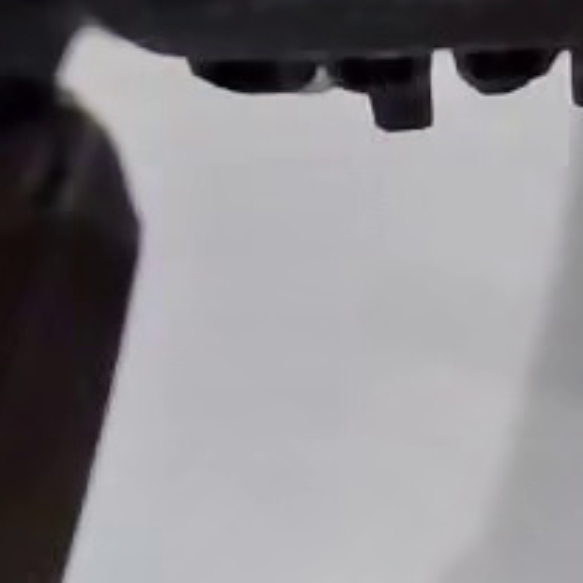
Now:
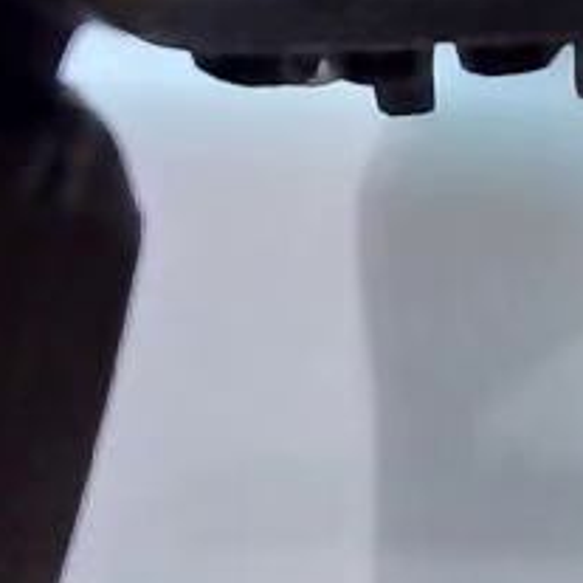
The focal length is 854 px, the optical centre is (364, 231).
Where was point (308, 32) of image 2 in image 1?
on the gripper
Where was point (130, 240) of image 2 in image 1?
on the gripper
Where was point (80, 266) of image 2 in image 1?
on the gripper
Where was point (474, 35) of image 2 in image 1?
on the gripper
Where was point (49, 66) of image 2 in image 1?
on the gripper
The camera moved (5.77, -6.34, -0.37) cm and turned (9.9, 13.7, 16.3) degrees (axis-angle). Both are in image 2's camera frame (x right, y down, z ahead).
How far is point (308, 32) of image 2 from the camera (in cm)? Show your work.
In image 1: it moves with the camera, so can't triangulate
Depth ≈ 7.9 cm
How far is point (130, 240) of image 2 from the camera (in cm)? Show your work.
In image 1: it moves with the camera, so can't triangulate
Depth ≈ 7.4 cm
